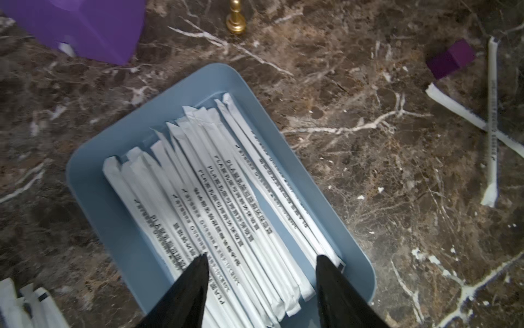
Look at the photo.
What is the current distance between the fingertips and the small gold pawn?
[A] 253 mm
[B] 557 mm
A
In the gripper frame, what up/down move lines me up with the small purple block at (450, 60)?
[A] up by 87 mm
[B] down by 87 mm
A
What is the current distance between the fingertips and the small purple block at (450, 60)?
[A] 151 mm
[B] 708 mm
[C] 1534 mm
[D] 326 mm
D
